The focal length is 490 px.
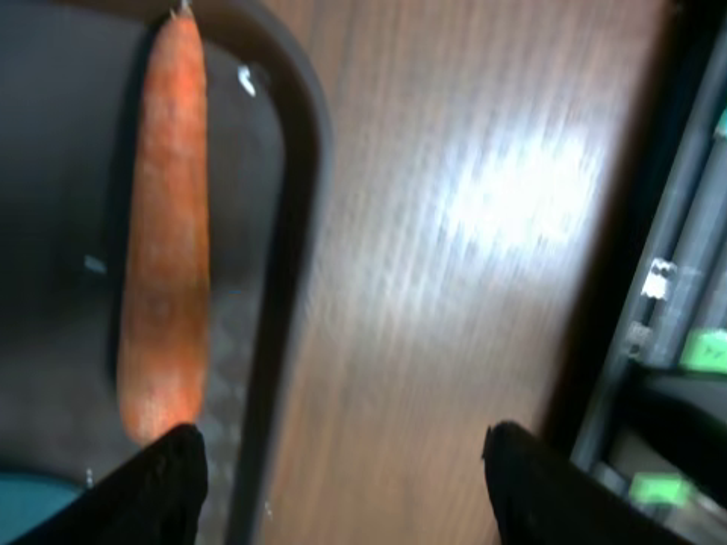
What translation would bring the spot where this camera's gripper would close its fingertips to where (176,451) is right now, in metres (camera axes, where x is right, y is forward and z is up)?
(-0.026, -0.014, 0.004)

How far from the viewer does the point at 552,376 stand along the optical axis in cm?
21.0

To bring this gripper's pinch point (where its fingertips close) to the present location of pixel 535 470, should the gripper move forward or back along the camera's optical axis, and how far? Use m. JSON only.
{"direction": "back", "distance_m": 0.022}

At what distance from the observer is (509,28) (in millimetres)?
167

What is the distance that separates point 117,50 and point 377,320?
0.404ft

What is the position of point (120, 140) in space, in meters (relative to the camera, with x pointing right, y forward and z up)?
(-0.075, 0.149, 0.041)

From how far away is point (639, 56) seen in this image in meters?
0.18

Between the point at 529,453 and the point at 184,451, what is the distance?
57mm

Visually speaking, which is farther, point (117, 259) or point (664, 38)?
point (664, 38)

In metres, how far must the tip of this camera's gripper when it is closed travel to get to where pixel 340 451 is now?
0.11

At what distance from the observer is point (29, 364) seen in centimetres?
16.2

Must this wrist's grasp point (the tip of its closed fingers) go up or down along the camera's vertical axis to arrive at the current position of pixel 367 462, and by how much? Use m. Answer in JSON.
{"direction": "down", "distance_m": 0.045}

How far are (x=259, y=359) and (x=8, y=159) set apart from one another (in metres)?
0.10

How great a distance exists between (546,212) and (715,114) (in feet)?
0.20

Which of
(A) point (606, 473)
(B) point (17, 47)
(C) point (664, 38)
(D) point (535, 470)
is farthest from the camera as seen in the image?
(A) point (606, 473)

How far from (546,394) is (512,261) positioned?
6.3cm

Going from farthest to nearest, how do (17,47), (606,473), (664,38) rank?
1. (606,473)
2. (664,38)
3. (17,47)

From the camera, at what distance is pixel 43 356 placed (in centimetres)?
16.2

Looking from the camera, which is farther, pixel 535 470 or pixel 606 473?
pixel 606 473

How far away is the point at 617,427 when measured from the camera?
202 millimetres

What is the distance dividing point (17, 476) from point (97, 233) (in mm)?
97

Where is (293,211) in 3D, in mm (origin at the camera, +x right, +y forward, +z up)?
(-23, 161, 20)

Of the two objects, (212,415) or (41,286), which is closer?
(41,286)

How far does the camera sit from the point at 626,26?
17.4 centimetres

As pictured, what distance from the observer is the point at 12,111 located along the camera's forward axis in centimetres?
14.1

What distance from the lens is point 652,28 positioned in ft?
0.58

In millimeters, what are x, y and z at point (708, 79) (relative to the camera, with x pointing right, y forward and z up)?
(115, 169, 65)
